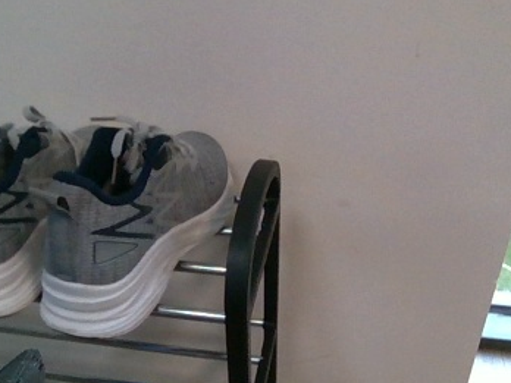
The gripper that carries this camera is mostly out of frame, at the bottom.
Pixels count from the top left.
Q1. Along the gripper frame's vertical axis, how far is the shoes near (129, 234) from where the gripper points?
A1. You'd move 13.4 centimetres down.

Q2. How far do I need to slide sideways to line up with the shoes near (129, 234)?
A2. My estimate is 8.7 centimetres to the left.

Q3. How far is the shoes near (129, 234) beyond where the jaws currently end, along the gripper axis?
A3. Roughly 28.5 centimetres ahead of the tips.

